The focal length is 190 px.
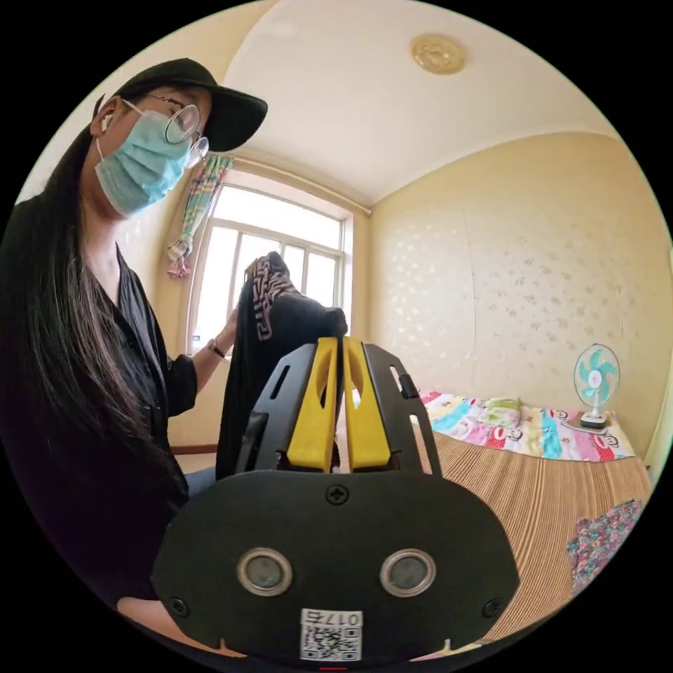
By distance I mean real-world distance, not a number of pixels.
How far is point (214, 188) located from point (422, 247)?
2.68 m

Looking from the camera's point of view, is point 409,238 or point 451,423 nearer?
point 451,423

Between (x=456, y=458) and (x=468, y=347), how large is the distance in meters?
1.34

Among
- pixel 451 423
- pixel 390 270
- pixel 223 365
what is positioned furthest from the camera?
pixel 390 270

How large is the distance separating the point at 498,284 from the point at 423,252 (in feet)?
3.44

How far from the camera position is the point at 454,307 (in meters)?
1.93

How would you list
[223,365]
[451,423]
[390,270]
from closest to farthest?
1. [451,423]
2. [223,365]
3. [390,270]

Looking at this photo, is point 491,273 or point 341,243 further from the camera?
point 341,243

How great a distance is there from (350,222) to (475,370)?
109.59 inches

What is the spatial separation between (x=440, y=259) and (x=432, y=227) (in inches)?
18.86

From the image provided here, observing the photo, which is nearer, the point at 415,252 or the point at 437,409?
the point at 437,409

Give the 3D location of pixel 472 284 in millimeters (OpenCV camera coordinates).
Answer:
(1458, -615, 1738)

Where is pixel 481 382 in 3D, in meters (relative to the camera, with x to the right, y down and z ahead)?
(1.491, 0.403, 1.654)

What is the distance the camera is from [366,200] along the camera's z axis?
9.335 ft

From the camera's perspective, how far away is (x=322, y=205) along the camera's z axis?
2.62 meters

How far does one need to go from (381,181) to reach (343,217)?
2.832 ft

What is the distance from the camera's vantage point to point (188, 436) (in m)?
1.73

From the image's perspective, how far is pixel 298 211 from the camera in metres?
2.60

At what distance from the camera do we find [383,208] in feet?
8.92

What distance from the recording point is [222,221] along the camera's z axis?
6.639ft

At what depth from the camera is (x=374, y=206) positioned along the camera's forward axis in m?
2.88

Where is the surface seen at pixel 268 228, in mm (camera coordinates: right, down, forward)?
(-931, -1594, 2387)

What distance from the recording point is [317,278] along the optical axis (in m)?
2.83
